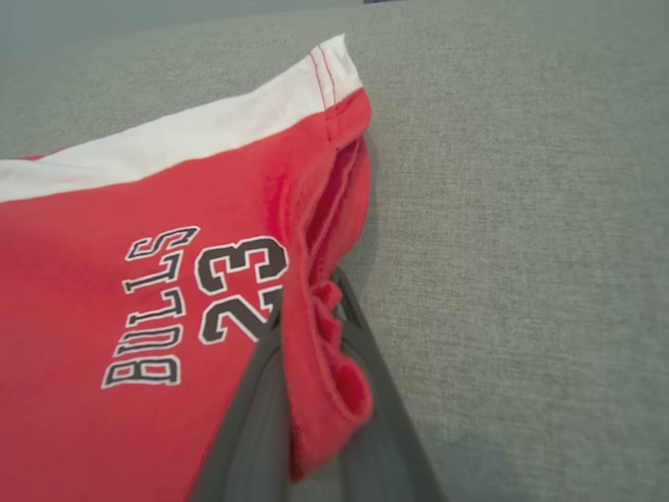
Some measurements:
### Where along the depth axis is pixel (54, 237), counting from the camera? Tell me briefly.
Pixel (54, 237) has a depth from the camera of 129 mm.

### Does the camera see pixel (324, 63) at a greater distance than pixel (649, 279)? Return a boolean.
True

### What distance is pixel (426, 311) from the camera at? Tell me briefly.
The camera depth at pixel (426, 311) is 117 mm.

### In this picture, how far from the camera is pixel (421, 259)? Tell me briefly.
The camera sees pixel (421, 259) at a depth of 126 mm.

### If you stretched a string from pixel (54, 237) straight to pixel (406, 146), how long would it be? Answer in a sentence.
In the real scene, pixel (54, 237) and pixel (406, 146) are separated by 152 mm, point to point.

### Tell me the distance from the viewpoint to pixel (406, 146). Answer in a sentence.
Relative to the camera, pixel (406, 146) sits at a depth of 152 mm.

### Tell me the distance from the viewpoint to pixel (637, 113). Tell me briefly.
The picture puts pixel (637, 113) at a depth of 148 mm.

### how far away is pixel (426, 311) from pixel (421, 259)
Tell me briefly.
The straight-line distance between pixel (421, 259) and pixel (426, 311) is 19 mm.

